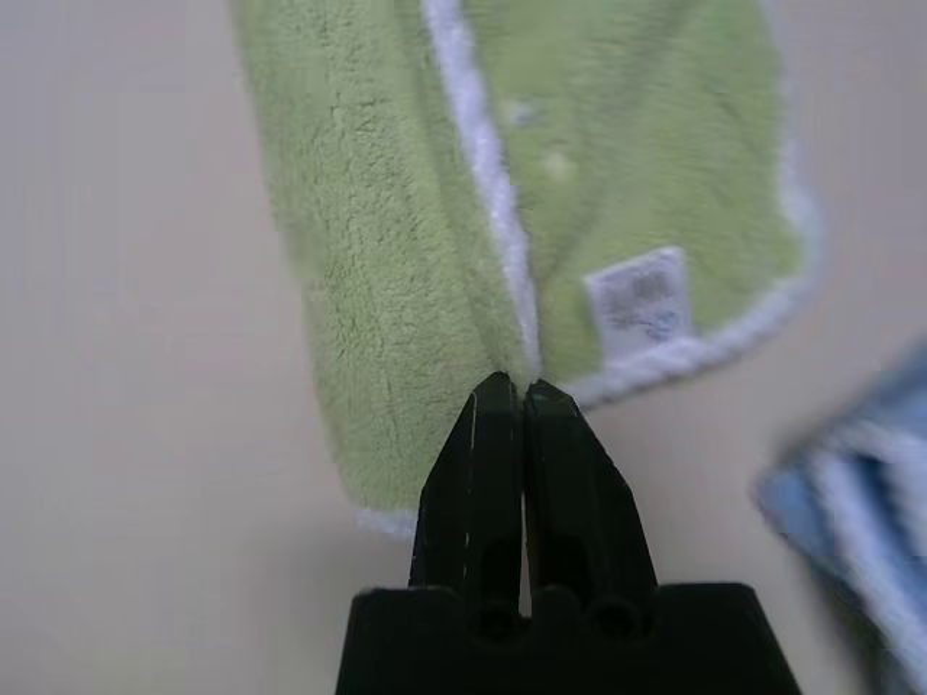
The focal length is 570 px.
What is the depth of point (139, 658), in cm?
14.3
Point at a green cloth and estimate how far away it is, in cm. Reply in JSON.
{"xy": [639, 115], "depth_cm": 18.2}
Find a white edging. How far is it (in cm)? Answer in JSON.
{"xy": [452, 36], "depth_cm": 14.9}
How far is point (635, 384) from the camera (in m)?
0.18
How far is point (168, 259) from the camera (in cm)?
14.9
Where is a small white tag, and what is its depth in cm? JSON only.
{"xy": [639, 297], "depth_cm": 17.8}
